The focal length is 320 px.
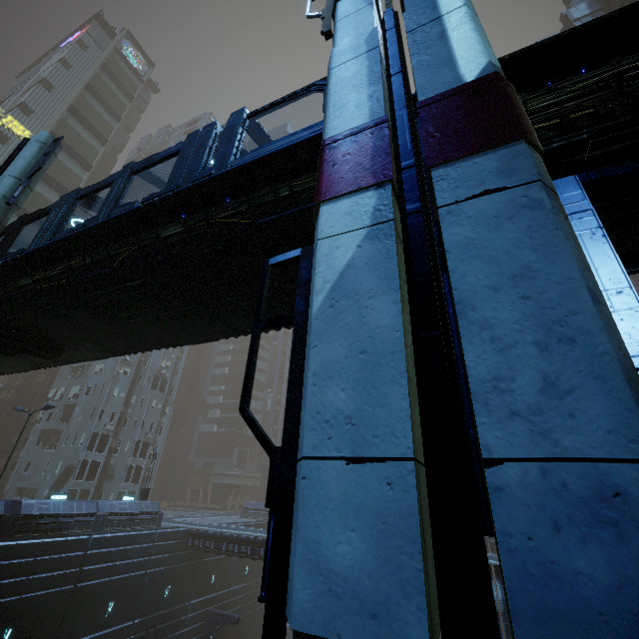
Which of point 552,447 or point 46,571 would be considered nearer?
point 552,447

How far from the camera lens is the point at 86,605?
2266 cm

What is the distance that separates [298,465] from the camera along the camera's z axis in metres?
2.38

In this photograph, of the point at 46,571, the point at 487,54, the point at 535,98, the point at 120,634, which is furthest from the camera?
the point at 120,634

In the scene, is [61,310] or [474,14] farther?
[61,310]

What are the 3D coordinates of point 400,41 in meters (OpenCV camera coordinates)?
(1.08, -3.68, 4.22)

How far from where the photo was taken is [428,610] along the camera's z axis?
1648 millimetres

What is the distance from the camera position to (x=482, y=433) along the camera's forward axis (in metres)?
1.86

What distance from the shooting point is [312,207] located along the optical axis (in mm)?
6074

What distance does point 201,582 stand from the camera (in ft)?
104

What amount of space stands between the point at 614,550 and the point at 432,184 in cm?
295

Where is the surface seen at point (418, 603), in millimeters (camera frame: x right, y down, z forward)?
(507, 1449, 1630)

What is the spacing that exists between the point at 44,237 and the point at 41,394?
4809 centimetres

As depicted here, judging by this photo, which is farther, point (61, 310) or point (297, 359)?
point (61, 310)

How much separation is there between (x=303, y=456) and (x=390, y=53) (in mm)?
4794

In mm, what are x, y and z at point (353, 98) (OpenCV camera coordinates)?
(449, -2880, 4160)

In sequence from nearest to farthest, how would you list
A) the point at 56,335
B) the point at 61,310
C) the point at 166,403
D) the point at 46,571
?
the point at 61,310 → the point at 56,335 → the point at 46,571 → the point at 166,403

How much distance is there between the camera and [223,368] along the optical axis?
7044cm

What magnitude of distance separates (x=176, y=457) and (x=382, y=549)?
228 feet

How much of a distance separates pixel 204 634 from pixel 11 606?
1904cm

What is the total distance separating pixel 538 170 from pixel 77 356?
17.2 meters

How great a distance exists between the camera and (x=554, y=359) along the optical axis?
6.18ft

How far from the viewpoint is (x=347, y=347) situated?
2.48 metres
